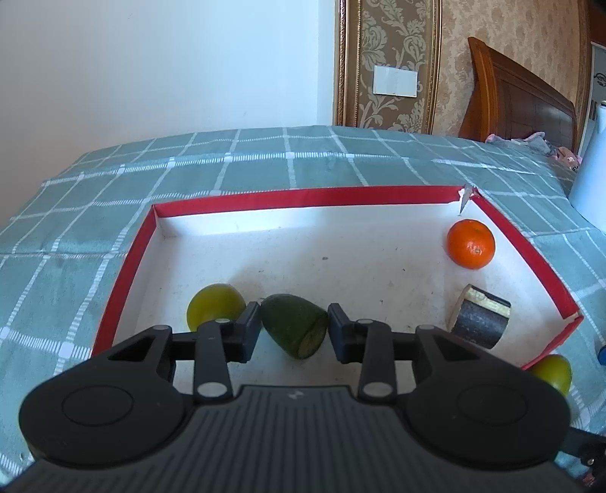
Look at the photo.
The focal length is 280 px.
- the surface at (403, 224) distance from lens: 253 mm
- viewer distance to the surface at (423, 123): 836 mm
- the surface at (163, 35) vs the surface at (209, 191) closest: The surface at (209, 191)
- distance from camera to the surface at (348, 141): 461 mm
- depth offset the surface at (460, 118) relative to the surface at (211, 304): 801 mm
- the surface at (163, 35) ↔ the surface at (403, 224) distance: 707 mm
